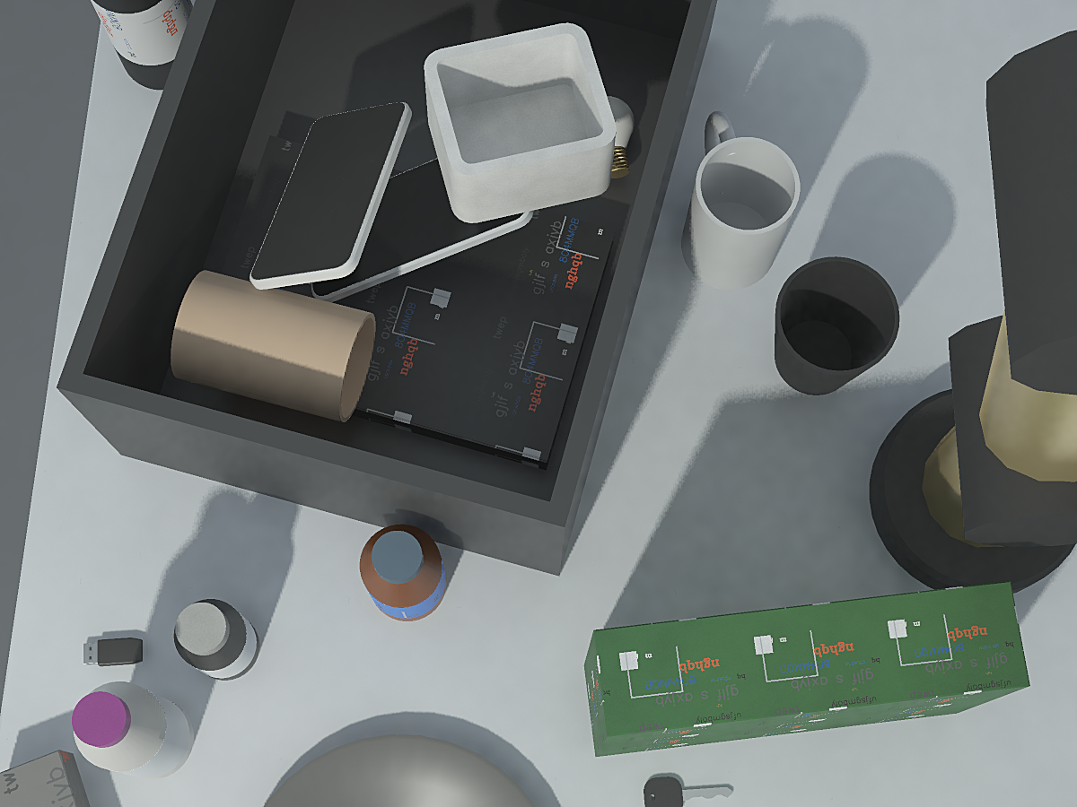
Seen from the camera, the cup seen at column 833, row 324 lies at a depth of 1208 mm.
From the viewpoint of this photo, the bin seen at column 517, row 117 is 1142 mm away.
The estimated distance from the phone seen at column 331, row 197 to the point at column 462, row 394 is 157 mm.
